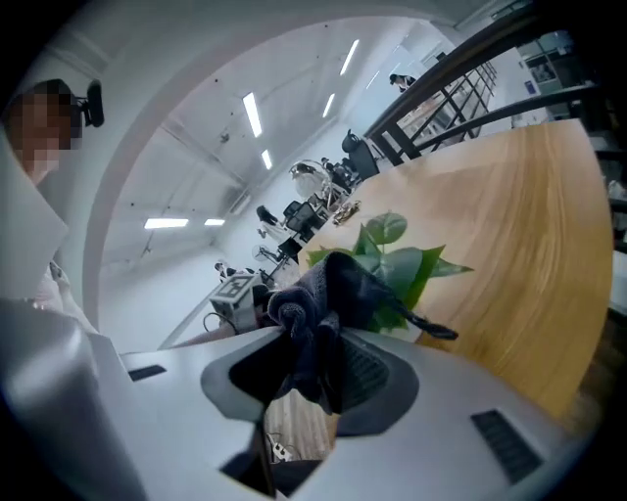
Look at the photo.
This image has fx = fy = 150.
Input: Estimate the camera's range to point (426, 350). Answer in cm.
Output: 5.9 cm
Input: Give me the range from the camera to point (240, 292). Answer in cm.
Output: 18.6 cm
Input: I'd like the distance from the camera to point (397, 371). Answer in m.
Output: 0.050 m
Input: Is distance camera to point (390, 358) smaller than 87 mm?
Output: Yep
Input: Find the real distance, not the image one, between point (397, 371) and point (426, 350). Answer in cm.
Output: 2.4 cm
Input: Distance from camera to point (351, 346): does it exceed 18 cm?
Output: Nope
